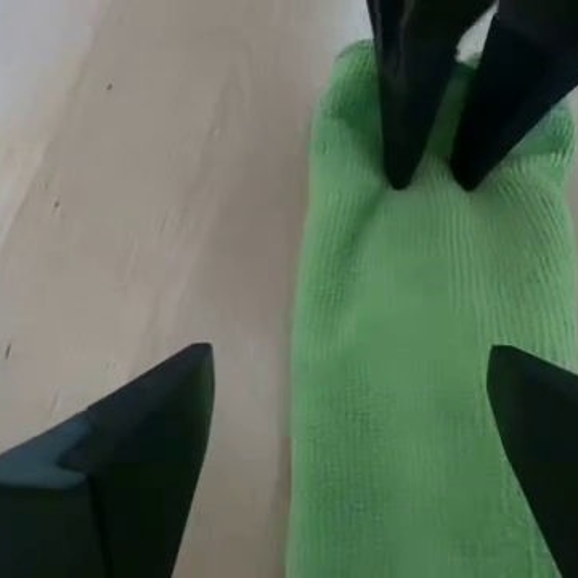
To line the gripper up with the green towel seen at (439,273), it needs to move 1.5 inches right.
The along-axis distance from the fingertips to the green towel seen at (439,273) works out to 2.6 inches.
